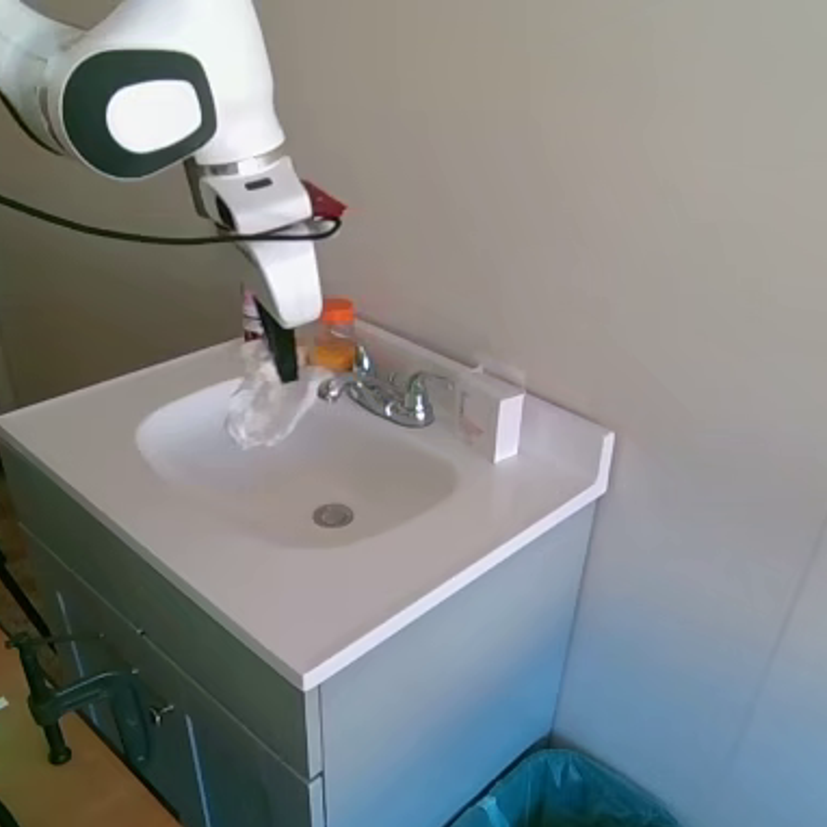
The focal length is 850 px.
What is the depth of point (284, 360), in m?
0.819
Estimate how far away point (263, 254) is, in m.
0.671
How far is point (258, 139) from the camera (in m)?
0.673
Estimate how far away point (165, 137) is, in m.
0.617
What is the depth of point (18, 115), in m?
0.677
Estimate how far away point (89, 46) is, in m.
0.588
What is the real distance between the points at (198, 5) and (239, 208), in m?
0.138
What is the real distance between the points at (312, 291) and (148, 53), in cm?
20.1
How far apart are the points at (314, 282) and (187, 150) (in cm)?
13.5
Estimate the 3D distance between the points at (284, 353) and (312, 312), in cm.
11.2
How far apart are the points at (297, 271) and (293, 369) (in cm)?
15.6
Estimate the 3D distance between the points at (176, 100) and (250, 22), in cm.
8.9
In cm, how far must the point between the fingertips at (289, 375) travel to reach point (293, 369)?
1.3
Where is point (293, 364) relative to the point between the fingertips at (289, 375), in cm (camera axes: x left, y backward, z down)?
-0.6, 1.4, -0.8
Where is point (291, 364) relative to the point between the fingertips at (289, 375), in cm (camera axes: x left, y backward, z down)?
-0.4, 1.6, -0.8
